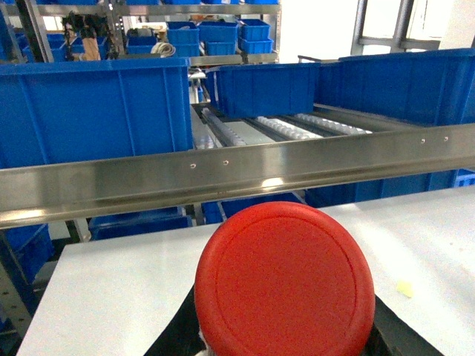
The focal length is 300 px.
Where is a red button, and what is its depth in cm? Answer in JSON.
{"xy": [286, 285], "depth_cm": 6.5}
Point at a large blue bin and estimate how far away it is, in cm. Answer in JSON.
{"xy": [89, 111], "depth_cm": 46.4}
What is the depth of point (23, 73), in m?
0.412
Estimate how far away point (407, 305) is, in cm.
44.7
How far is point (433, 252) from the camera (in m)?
0.546
